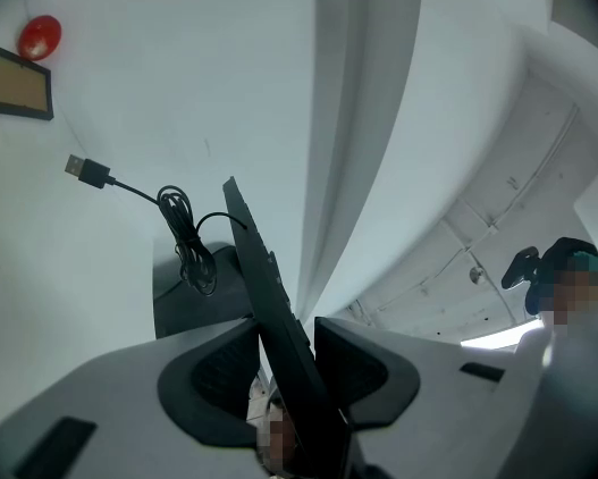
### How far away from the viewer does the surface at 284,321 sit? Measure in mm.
103 mm.

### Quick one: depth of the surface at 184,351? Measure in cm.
5.9 cm.

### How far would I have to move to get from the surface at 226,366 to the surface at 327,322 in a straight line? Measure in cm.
6.2 cm.

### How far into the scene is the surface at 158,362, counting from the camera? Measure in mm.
48 mm.

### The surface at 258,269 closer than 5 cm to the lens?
No.

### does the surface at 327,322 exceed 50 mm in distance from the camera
Yes.

